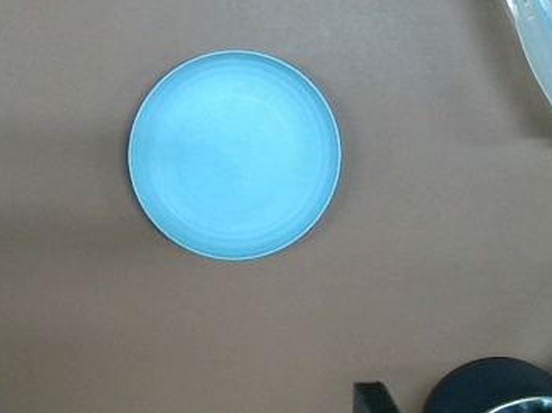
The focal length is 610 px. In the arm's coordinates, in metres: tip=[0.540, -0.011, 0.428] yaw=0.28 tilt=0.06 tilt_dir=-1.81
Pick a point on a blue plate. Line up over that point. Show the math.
Blue plate: pixel (236, 150)
Spot straight below the gripper: (214, 160)
Offset right in the image: about 0.020 m
Offset up in the image: about 0.009 m
Image right, in the arm's axes = (cos(yaw), sin(yaw)) = (cos(0.28), sin(0.28)) = (0.961, 0.276)
Image up, in the arm's axes = (-sin(yaw), cos(yaw)) = (-0.276, 0.961)
Move = offset right * image right + offset up * image up = 0.020 * (0.961, 0.276) + 0.009 * (-0.276, 0.961) = (0.017, 0.014) m
New position = tip + move = (0.540, -0.011) + (0.017, 0.014) = (0.557, 0.003) m
Length of the move = sqrt(0.017^2 + 0.014^2) = 0.022 m
Already lined up (within 0.02 m)? 0.022 >= 0.02, so no
